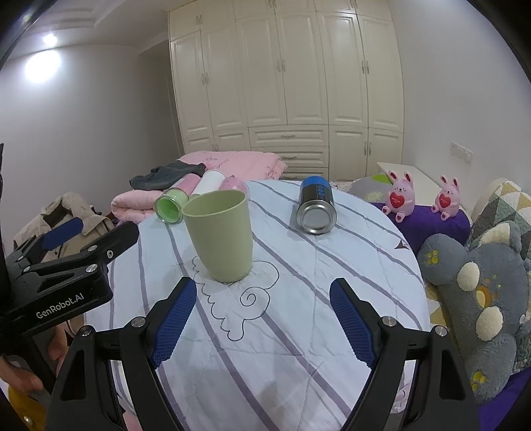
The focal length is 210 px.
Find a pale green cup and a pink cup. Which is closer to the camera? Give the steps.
Pale green cup: pixel (216, 217), depth ≈ 20.4 cm
Pink cup: pixel (231, 183), depth ≈ 39.3 cm
Comparison: 20.4 < 39.3
Closer to the camera: pale green cup
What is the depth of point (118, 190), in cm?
228.1
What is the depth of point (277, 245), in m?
0.313
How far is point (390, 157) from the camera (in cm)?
168.9
